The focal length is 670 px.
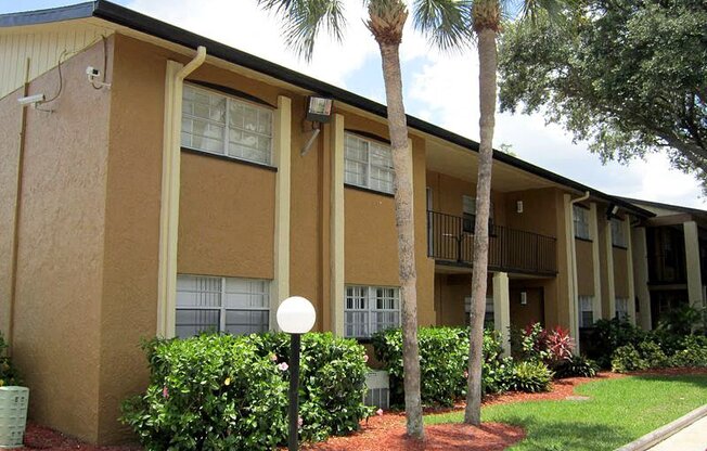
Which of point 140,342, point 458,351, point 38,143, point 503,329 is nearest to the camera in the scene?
point 140,342

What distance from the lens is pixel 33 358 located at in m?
9.76

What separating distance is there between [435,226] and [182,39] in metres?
9.34

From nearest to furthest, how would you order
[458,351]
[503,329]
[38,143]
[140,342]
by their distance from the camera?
[140,342] < [38,143] < [458,351] < [503,329]

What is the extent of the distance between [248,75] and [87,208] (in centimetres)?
334

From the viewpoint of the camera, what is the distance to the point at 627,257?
24.6m

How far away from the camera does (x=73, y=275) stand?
9.07 meters

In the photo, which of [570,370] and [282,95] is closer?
[282,95]

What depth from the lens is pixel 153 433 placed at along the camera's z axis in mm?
7891

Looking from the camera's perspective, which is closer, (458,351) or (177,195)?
(177,195)

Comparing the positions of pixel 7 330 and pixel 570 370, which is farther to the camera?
pixel 570 370

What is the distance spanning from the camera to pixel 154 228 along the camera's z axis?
9219 millimetres

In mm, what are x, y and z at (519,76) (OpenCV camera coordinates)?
(4908, -4397, 19750)

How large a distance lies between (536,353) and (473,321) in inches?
282

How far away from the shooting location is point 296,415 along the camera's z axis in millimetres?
5879

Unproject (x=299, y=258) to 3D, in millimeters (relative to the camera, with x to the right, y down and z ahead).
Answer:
(-907, 559, 11312)

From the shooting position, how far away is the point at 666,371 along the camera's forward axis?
1805 cm

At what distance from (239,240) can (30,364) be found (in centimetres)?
350

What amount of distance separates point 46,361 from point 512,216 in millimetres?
14941

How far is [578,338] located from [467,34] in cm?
1201

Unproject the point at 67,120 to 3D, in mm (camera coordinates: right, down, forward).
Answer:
(-4203, -1539, 9852)

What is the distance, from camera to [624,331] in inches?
782

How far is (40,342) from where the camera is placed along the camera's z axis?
31.6 ft
